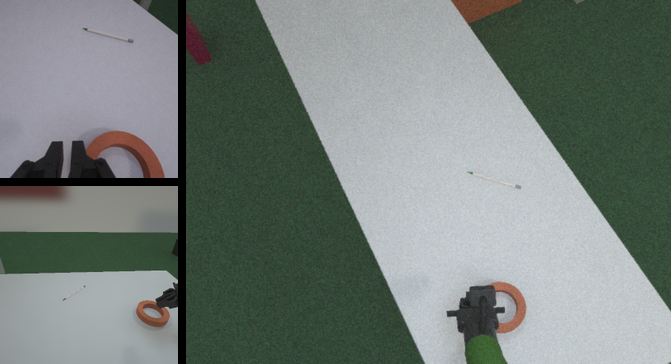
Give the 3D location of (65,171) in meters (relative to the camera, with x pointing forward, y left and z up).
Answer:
(0.210, 0.036, -0.125)

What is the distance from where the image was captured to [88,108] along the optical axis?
0.888 feet

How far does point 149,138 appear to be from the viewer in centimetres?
24.9

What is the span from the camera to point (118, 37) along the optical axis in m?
0.389

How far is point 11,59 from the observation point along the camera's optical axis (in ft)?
1.067

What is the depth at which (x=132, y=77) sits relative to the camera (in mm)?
322

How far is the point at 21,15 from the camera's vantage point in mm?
429

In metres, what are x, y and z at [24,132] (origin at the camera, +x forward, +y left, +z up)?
(0.236, 0.111, -0.075)

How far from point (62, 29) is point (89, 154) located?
0.340m

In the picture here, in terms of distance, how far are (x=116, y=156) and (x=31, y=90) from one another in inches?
7.88

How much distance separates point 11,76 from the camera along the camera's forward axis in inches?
11.74

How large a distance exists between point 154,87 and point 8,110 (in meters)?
0.300

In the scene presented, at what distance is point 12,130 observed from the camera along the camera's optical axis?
23.7 cm

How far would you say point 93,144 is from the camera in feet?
0.698

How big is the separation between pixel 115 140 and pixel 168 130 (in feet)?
0.361

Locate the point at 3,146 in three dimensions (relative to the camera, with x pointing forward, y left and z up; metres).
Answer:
(0.222, 0.138, -0.093)

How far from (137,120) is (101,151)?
9.8 cm
